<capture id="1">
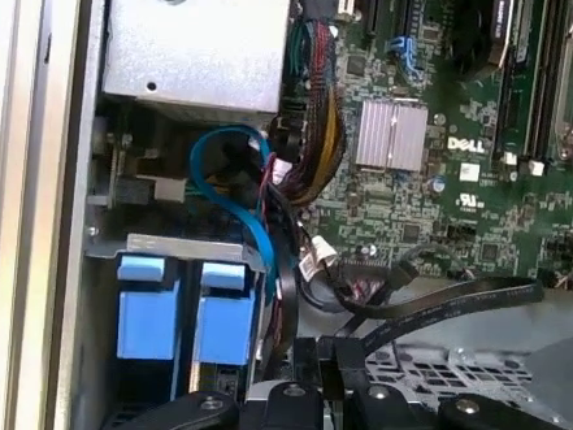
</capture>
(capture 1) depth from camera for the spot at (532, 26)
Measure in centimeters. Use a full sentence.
In camera coordinates, the spot at (532, 26) has a depth of 32.1 cm.
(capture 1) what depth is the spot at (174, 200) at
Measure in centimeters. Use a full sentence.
The spot at (174, 200) has a depth from the camera of 24.6 cm.
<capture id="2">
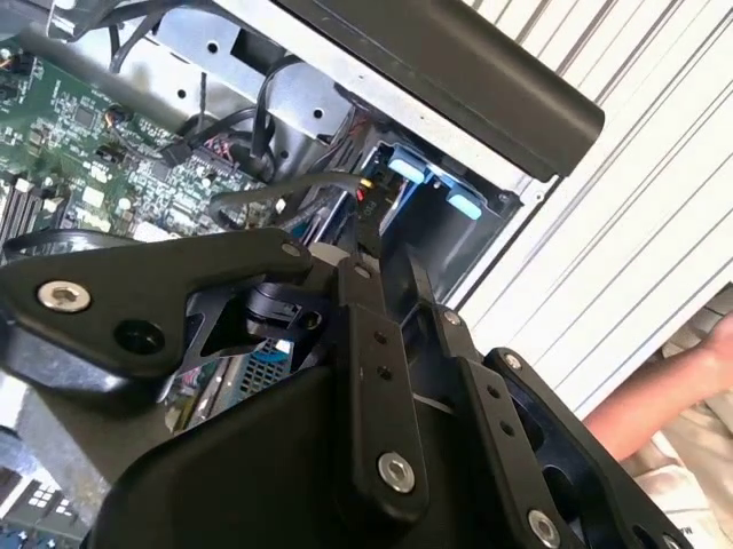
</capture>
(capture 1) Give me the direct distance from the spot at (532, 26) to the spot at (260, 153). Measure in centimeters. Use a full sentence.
The segment joining the spot at (532, 26) and the spot at (260, 153) has a length of 20.3 cm.
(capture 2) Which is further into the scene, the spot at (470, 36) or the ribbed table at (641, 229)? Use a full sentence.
Of the spot at (470, 36) and the ribbed table at (641, 229), the one with the larger depth is the ribbed table at (641, 229).
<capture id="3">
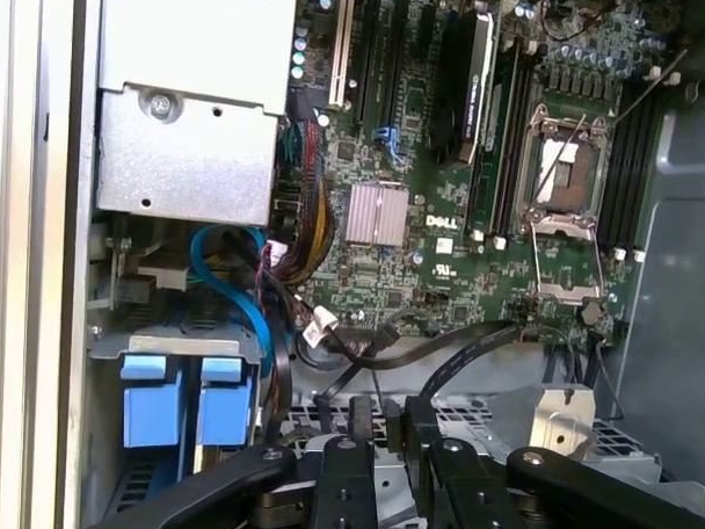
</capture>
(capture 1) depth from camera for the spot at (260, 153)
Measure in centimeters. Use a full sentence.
From where the picture was taken, the spot at (260, 153) is about 25.0 cm away.
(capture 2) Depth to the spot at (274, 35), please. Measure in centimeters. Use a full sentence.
The estimated depth of the spot at (274, 35) from the camera is 16.4 cm.
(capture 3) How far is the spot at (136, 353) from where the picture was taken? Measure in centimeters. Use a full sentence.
The spot at (136, 353) lies at roughly 18.6 cm from the camera.
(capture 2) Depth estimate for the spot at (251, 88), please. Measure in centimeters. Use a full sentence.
The distance from the camera to the spot at (251, 88) is 23.8 cm.
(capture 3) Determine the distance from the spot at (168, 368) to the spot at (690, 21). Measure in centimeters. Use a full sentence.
The spot at (690, 21) lies at a distance from the spot at (168, 368) of about 45.6 cm.
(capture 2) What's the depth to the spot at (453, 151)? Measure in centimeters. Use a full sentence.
By my estimate, the spot at (453, 151) is 18.5 cm from the camera.
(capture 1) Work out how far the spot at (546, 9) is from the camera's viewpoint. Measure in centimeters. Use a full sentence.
The estimated depth of the spot at (546, 9) from the camera is 32.6 cm.
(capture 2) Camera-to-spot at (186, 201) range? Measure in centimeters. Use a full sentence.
The spot at (186, 201) has a depth from the camera of 34.2 cm.
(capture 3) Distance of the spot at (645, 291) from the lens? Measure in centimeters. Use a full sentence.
The range from the camera to the spot at (645, 291) is 39.9 cm.
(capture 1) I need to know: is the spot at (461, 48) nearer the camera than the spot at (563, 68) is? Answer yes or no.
Yes.
